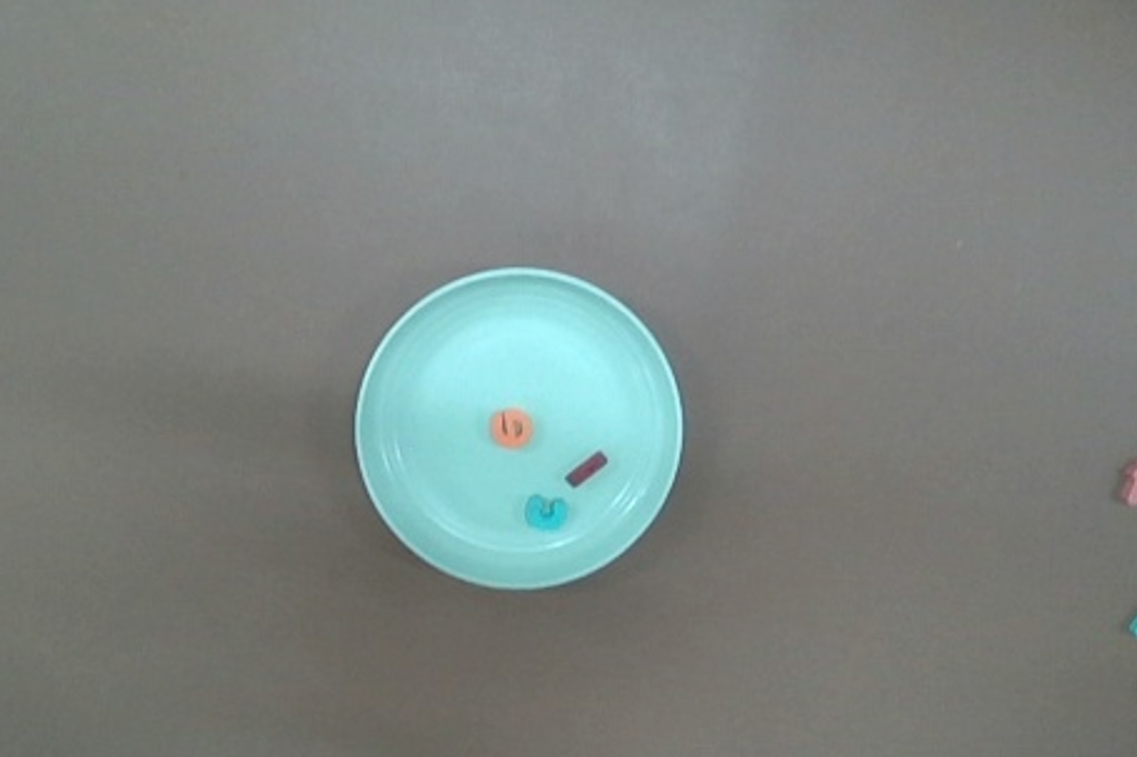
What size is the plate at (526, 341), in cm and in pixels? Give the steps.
Physical span ≈ 19.8 cm
Edges: (356, 428), (680, 428)
Span in pixels = 680 - 356 = 324 px
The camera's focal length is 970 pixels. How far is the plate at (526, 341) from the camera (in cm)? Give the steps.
Depth = focal length × physical span / span in pixels = 970 × 19.8 / 324 = 59.3 cm
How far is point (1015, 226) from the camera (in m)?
0.599
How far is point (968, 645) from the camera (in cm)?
65.4
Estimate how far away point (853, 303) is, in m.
0.605
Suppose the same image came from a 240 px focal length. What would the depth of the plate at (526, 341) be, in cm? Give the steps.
Depth = focal length × physical span / span in pixels = 240 × 19.8 / 324 = 14.7 cm
